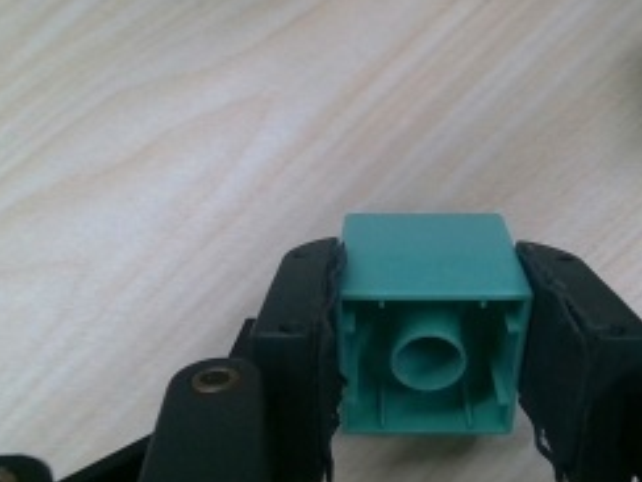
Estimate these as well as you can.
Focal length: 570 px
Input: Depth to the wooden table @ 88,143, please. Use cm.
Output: 14.5
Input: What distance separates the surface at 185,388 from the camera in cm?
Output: 7.0
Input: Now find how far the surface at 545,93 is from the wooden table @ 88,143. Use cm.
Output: 11.0
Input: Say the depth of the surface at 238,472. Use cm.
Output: 5.7
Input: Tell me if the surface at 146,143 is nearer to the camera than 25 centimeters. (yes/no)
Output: yes
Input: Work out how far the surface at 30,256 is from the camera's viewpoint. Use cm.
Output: 13.7
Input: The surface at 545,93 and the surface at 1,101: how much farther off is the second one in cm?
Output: 2.1
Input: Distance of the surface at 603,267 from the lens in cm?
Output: 11.6
